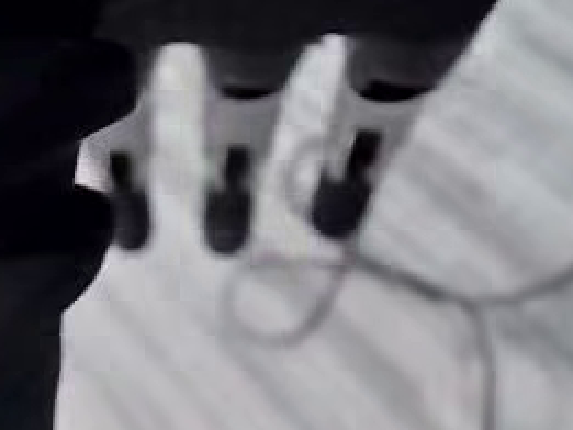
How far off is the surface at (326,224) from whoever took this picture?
Around 8.1in

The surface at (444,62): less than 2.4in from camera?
Nope

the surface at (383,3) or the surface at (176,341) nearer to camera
The surface at (383,3)

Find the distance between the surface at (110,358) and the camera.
Around 28.0in

